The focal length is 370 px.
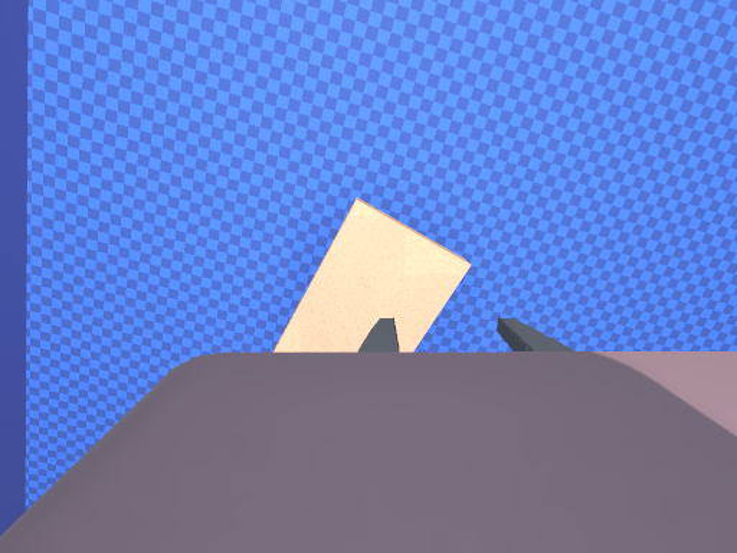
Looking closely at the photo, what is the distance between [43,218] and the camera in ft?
1.020

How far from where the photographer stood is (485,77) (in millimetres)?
284

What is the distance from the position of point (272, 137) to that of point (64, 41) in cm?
16.2

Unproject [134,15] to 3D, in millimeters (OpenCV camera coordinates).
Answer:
(-169, -189, 269)

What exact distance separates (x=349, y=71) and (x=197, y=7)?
116mm

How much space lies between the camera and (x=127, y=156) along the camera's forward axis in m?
0.297

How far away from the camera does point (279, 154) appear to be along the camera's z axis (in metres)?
0.299

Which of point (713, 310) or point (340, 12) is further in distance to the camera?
point (713, 310)

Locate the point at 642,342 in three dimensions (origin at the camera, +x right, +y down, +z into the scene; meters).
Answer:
(0.261, 0.062, 0.353)

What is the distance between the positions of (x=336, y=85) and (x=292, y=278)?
0.526 feet

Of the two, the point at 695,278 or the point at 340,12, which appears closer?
the point at 340,12

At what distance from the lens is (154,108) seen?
0.943ft

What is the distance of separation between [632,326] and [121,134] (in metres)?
0.473

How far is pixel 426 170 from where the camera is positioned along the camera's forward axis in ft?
0.997

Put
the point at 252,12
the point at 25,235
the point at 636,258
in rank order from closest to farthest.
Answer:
the point at 252,12 < the point at 636,258 < the point at 25,235

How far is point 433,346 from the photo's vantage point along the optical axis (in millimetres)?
351

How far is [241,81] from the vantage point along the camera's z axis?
0.927ft
